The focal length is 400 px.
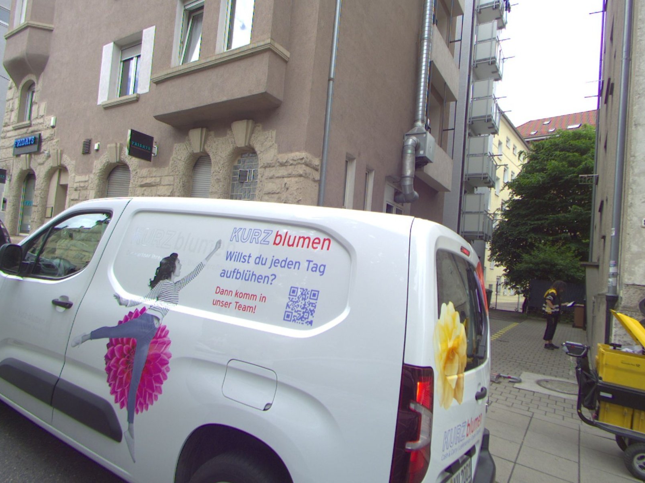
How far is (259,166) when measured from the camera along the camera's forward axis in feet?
27.3

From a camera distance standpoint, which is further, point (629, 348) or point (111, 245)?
point (629, 348)

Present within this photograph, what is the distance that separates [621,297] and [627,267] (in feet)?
1.40

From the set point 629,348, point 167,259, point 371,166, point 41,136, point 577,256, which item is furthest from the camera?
point 577,256

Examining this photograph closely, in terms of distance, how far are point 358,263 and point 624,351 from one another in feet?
13.4

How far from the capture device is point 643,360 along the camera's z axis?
3854mm

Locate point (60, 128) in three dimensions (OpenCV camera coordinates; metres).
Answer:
(-8.63, -3.59, 13.37)

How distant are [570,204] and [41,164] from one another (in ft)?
77.8

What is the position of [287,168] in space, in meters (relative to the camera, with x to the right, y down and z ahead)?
(-0.68, -1.38, 7.85)

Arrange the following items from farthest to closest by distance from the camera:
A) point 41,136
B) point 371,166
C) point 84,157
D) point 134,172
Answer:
point 41,136 > point 84,157 > point 134,172 > point 371,166

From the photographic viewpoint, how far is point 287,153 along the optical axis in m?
7.92

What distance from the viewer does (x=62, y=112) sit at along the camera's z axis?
1338 centimetres

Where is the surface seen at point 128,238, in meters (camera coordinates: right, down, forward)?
(-1.21, -0.02, 2.49)

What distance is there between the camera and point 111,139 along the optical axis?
38.1 feet

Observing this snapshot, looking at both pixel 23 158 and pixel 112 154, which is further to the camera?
pixel 23 158

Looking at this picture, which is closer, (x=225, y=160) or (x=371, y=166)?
(x=225, y=160)

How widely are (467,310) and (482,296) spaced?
0.18 meters

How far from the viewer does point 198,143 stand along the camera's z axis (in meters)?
9.36

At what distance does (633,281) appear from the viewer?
15.6 feet

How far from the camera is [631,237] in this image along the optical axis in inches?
189

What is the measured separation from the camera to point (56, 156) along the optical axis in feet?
42.9

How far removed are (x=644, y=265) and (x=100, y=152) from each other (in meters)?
12.9

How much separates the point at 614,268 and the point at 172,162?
9462 mm
